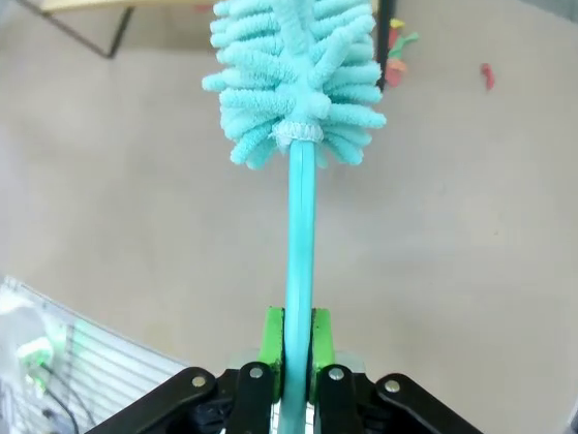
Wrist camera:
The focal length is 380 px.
Tell me the distance from the viewpoint to the point at 262,405. Report lengths in millimetres. Reply in plain English. In camera coordinates, the point at 262,405 has a depth of 94 mm.
Measure how far the point at 262,405 and the point at 238,45 are from each other. Report lengths in millimetres. Reply in plain English. As the crow flies, the point at 262,405 to the point at 238,45 is 130 mm.
Compare the point at 493,209 with the point at 238,45: which one is closer to the camera? Reply in plain English. Of the point at 493,209 and the point at 238,45, the shallower in depth is the point at 238,45.
How far is the point at 171,311 from me, looking through this camera, in millimetres? Reply in plain English. Along the camera's viewing axis, the point at 171,311 is 483 mm out.
Would the point at 318,197 be more than 1000 mm from the camera in this shot? Reply YES or NO. NO.
How much is the distance from the point at 439,20 to the point at 493,209, in millimetres? Reply in plain English. A straight line from the point at 439,20 to the point at 493,209 would be 233 mm long.
